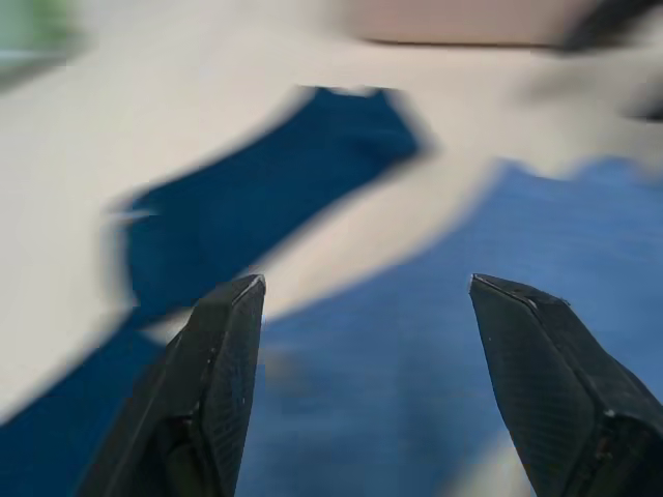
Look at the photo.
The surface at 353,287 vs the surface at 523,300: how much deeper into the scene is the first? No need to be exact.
Roughly 98 mm
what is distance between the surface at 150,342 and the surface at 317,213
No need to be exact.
Roughly 97 mm
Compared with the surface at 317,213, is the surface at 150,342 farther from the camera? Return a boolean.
False
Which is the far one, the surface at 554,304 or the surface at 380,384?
The surface at 380,384
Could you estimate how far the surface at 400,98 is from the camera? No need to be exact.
Roughly 271 mm
